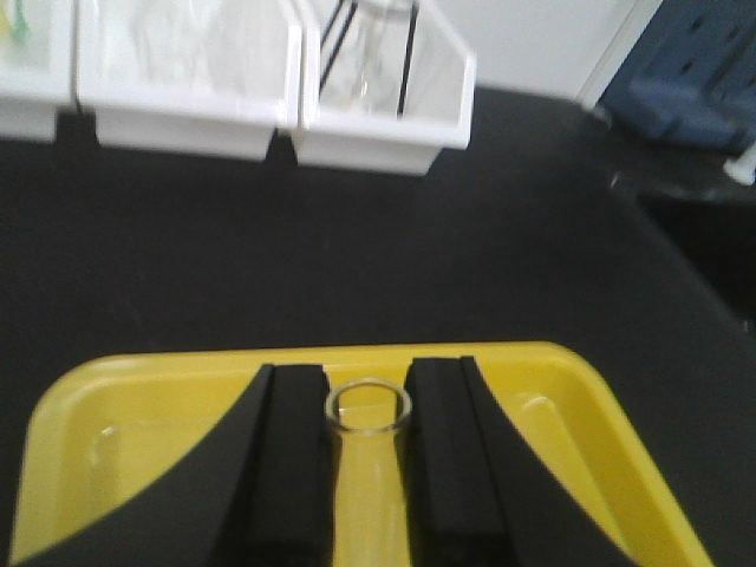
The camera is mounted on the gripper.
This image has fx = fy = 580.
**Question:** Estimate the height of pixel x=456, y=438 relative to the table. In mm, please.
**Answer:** 227 millimeters.

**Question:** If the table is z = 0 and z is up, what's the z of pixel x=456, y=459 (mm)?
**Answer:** 229 millimeters.

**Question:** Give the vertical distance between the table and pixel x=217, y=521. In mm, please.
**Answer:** 232 millimeters.

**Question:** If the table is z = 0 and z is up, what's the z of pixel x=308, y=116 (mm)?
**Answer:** 60 millimeters.

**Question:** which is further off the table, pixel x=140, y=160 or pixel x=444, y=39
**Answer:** Pixel x=444, y=39.

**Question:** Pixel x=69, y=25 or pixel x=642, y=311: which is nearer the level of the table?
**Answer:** Pixel x=642, y=311.

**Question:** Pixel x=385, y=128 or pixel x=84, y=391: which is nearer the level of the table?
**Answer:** Pixel x=84, y=391.

